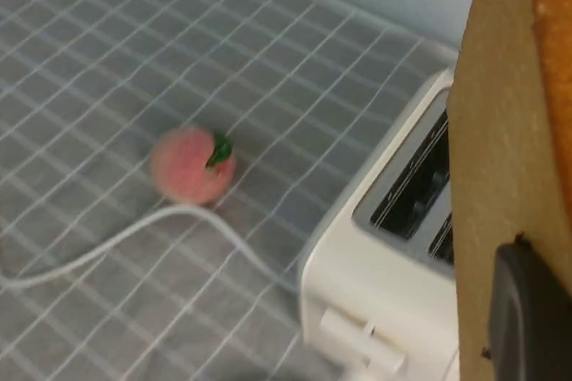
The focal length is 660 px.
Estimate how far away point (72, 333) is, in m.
0.567
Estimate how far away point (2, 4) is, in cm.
84.1
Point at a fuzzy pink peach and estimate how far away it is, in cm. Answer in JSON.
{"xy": [192, 182], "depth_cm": 59.0}
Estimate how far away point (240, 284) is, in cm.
58.0
